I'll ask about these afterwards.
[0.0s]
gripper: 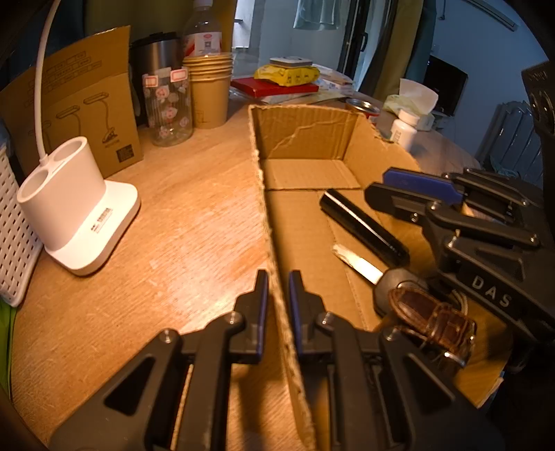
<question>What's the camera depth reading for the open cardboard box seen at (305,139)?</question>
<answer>221 millimetres</answer>
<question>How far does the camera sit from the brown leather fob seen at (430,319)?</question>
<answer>62 millimetres</answer>
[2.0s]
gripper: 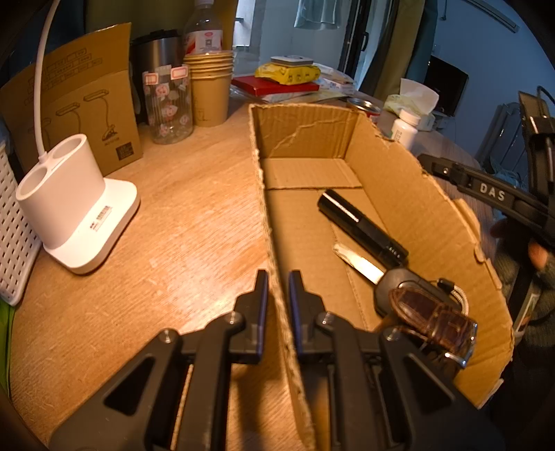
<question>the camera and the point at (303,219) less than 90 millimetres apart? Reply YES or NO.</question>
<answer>NO</answer>
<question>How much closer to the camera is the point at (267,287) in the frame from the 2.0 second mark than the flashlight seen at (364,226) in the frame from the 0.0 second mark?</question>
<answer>56 millimetres</answer>
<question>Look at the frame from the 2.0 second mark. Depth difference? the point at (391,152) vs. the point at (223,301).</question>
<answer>38 millimetres</answer>
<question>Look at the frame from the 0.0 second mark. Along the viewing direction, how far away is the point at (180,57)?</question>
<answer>234 millimetres</answer>
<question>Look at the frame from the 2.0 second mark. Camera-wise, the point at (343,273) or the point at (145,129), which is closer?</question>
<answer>The point at (343,273)</answer>
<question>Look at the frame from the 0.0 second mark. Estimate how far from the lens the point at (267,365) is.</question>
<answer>105 millimetres</answer>
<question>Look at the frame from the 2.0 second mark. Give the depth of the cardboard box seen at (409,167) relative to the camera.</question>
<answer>146 millimetres</answer>
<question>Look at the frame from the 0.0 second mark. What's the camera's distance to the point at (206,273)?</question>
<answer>140 millimetres</answer>
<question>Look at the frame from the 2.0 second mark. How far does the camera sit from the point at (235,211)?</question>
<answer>180 millimetres</answer>
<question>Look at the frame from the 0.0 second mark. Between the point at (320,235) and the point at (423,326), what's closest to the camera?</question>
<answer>The point at (423,326)</answer>
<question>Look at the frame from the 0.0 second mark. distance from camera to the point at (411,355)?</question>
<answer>52 millimetres</answer>
